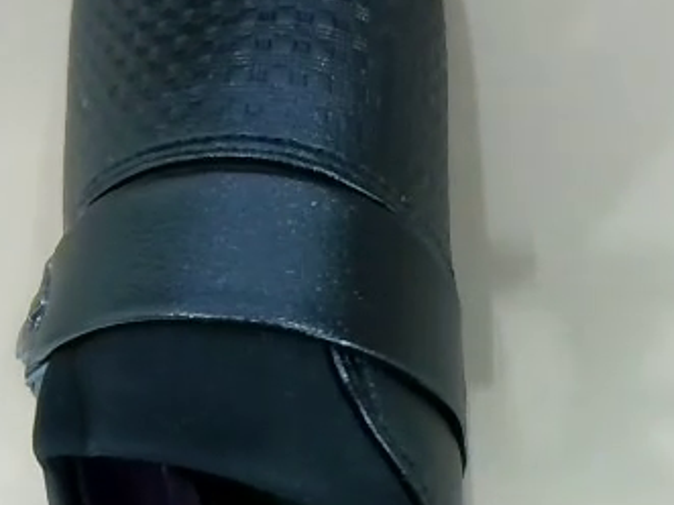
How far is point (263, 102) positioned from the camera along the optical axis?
0.105 meters

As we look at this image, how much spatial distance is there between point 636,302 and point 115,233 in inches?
4.37

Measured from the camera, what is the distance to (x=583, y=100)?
14.9 cm

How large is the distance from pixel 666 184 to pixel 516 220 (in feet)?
0.111

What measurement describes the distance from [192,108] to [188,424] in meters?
0.046

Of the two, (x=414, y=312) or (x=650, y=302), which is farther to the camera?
(x=650, y=302)

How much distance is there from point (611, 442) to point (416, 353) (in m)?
0.089

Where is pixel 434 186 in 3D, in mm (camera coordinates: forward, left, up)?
(118, -15, 11)

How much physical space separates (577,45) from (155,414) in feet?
0.371

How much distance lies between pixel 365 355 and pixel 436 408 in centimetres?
1.6

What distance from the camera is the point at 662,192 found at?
0.148m

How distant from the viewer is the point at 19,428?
0.691 feet

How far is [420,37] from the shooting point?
12.0 cm

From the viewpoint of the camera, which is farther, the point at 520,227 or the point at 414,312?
the point at 520,227

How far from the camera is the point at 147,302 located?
9.1 cm

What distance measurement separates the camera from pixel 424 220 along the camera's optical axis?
0.364ft

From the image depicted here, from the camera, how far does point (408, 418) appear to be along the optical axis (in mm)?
94

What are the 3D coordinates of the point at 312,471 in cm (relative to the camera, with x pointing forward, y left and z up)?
(8.6, 0.3, -2.6)

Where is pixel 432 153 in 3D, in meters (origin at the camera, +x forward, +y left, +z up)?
(0.118, -0.015, 0.016)

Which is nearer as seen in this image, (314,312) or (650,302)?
(314,312)

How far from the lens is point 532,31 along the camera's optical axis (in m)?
0.149
